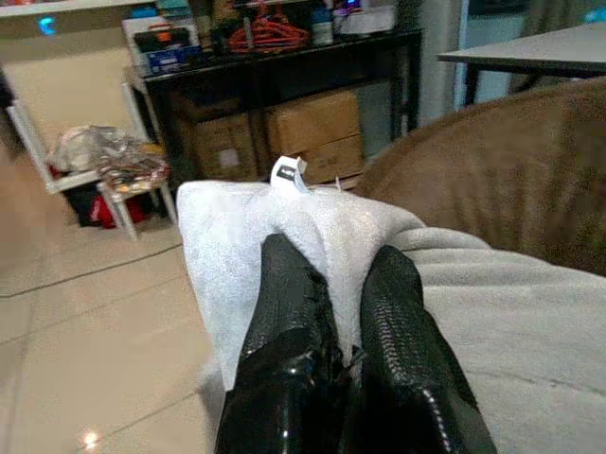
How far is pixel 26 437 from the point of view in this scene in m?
0.978

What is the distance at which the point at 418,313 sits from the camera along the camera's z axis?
0.213 feet

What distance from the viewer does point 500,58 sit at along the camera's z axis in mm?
882

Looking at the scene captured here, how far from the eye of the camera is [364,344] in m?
0.065

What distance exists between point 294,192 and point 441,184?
595 mm

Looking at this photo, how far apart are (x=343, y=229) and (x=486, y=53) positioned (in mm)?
1049

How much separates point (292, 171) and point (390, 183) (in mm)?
578

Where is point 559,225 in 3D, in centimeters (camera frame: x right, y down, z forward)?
(39.2, 0.3, 58.9)

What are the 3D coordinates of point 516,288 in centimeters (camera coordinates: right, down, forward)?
(6.0, 1.8, 10.8)

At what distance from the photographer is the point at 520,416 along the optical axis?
0.247 feet

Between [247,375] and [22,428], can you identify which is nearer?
[247,375]

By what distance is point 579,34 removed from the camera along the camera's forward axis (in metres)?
1.022

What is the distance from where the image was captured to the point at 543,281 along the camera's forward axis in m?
0.111

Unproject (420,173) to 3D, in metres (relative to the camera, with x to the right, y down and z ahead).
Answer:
(0.199, -0.085, 0.653)

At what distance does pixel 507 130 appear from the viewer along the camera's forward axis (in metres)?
0.626

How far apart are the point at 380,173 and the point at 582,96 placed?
327 mm

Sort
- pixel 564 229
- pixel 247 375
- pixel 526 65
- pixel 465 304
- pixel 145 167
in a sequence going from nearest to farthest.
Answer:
pixel 247 375 < pixel 465 304 < pixel 564 229 < pixel 526 65 < pixel 145 167

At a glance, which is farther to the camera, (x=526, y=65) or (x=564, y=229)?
(x=526, y=65)

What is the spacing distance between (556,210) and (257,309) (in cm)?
65.7

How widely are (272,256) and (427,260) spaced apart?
6.0 centimetres

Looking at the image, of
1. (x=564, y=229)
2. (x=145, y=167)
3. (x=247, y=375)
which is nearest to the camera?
(x=247, y=375)

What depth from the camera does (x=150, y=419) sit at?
3.213 ft

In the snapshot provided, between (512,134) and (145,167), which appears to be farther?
(145,167)
